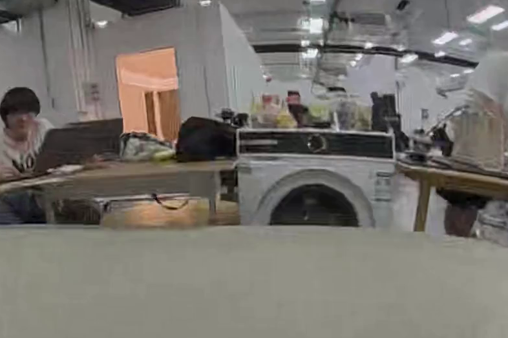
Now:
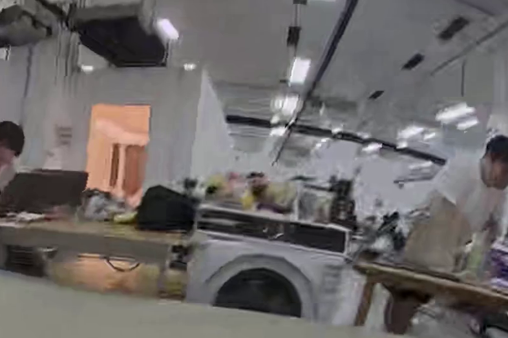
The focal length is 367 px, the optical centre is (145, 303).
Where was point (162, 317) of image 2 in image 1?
[216, 244]
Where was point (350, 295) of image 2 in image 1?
[404, 200]
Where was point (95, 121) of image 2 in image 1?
[121, 72]
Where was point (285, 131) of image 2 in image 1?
[318, 53]
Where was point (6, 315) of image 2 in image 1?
[60, 263]
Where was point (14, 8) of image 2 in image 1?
out of view
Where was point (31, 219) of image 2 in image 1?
[72, 171]
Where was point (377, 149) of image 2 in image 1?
[414, 60]
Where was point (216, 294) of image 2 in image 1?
[270, 215]
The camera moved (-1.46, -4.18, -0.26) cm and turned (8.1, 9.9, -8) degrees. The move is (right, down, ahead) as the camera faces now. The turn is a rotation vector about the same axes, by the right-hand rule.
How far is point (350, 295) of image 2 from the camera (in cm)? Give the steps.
Match in image 1: (404, 200)
Lens distortion: too large to triangulate
Depth ≈ 132.4 cm
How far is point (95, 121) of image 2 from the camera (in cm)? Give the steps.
Match in image 1: (121, 72)
Lens distortion: too large to triangulate
Depth ≈ 597.8 cm
